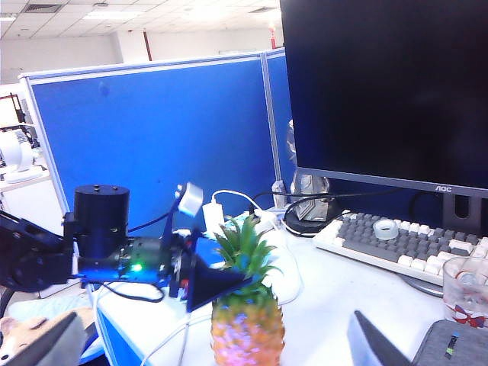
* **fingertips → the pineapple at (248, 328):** 38.2 centimetres
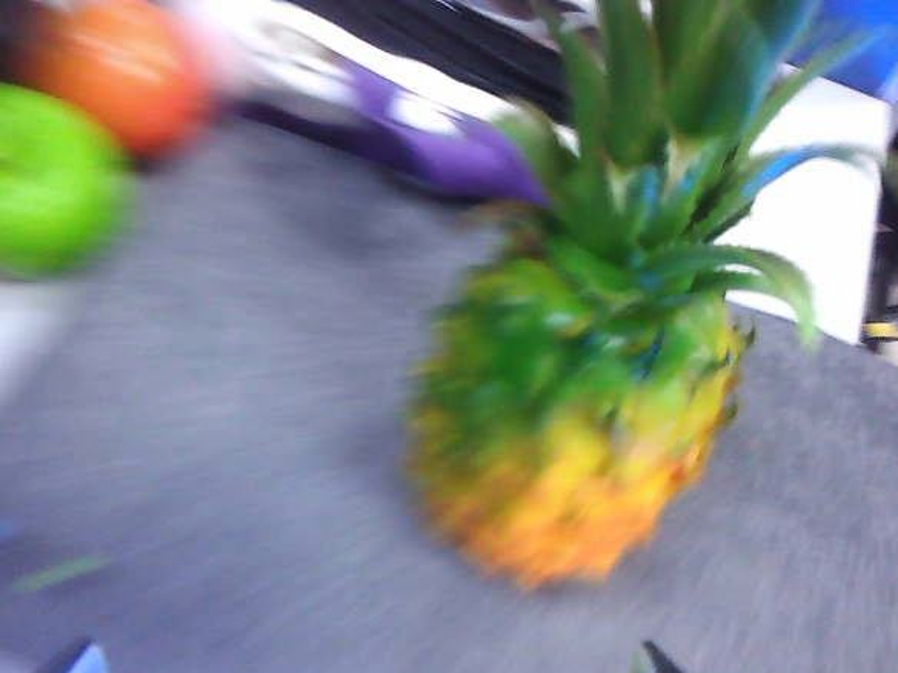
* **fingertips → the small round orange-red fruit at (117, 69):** 32.2 centimetres
